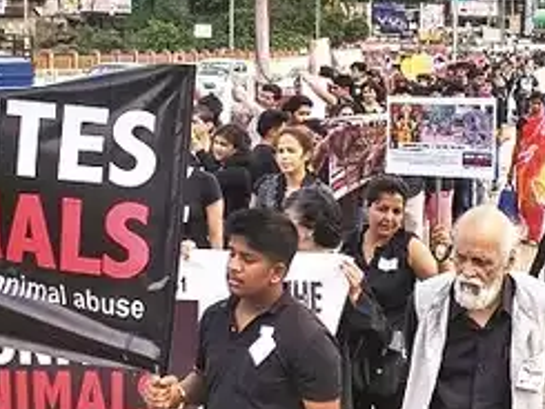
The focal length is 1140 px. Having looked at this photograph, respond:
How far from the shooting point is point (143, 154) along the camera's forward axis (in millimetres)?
3673

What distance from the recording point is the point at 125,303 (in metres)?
3.65

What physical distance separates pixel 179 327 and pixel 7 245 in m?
1.26

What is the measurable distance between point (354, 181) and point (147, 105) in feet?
21.9

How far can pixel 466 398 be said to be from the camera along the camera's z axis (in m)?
3.50

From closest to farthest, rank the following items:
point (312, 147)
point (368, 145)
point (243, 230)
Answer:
point (243, 230), point (312, 147), point (368, 145)

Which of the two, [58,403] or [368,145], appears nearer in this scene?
[58,403]

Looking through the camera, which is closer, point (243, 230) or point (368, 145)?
point (243, 230)

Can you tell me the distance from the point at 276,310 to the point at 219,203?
8.55ft

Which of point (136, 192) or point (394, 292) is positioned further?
point (394, 292)

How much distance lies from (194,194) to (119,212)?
2.18 meters

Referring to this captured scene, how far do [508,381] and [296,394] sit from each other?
2.21 ft

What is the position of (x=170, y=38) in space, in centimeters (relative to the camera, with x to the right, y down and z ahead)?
(-650, -1061, 7316)

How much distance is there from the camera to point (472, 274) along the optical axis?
343 centimetres

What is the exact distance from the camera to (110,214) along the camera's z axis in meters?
3.68

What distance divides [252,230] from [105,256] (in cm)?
59

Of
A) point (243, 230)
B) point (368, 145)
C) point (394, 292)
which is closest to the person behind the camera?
point (243, 230)

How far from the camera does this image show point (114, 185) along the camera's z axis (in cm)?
368

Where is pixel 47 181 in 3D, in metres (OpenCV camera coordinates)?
(-0.72, -0.08, 3.73)

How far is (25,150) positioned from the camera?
3.74m

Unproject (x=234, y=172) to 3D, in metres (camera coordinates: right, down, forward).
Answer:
(-0.23, -0.20, 6.94)

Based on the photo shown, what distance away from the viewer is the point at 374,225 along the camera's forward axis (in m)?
4.67

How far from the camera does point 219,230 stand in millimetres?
5866
